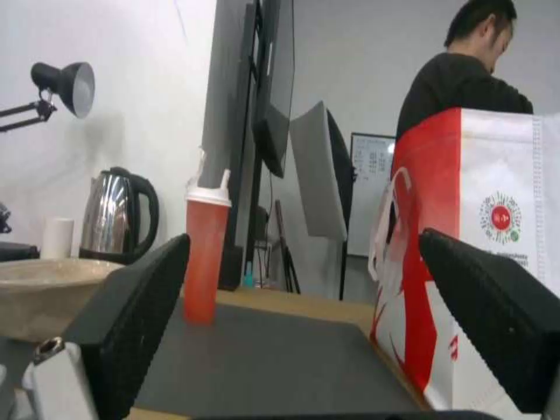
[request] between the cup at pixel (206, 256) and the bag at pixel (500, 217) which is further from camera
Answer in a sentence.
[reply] Depth comparison of the cup at pixel (206, 256) and the bag at pixel (500, 217): the farther is the cup.
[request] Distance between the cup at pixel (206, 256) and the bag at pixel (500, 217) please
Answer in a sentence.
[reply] The bag at pixel (500, 217) lies at a distance from the cup at pixel (206, 256) of about 445 millimeters.
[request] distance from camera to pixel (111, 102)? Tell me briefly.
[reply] The picture puts pixel (111, 102) at a depth of 974 millimeters.
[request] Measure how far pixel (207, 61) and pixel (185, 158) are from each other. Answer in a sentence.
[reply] A string stretched from pixel (207, 61) to pixel (185, 158) would measure 263 millimeters.
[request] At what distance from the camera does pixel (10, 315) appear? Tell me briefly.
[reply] Pixel (10, 315) lies at roughly 346 millimeters from the camera.
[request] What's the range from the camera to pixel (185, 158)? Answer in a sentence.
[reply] The estimated depth of pixel (185, 158) from the camera is 958 millimeters.
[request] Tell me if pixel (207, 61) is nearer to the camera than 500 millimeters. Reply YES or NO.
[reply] NO.
